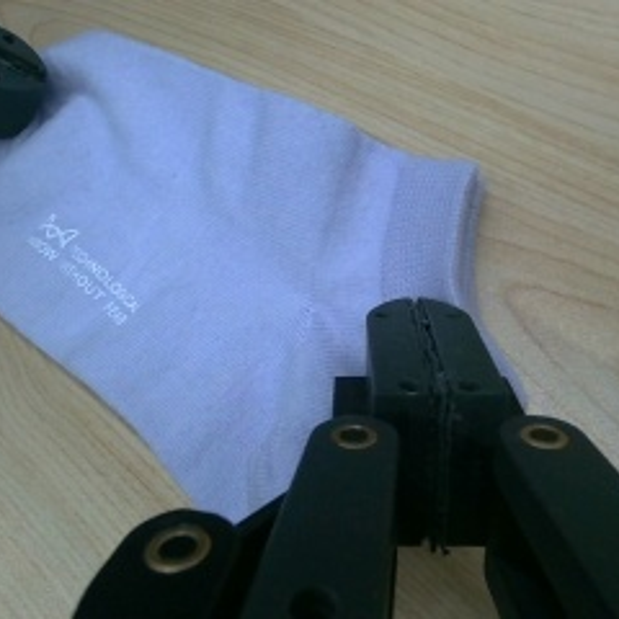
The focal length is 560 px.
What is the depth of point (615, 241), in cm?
12.2
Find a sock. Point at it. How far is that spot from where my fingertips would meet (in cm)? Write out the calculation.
Where the fingertips would meet: at (409, 341), depth ≈ 11.2 cm
Sock: at (192, 272), depth ≈ 12.8 cm
Ahead = object depth − fingertip depth = 12.8 − 11.2 = 1.6 cm
Right of the fingertips ≈ -4.8 cm
Down from the fingertips ≈ -1.5 cm
Straight-line distance = √(ahead² + right² + down²) = √(1.6² + (-4.8)² + (-1.5)²) = 5.3 cm
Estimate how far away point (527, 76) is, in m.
0.147
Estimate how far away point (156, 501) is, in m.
0.111
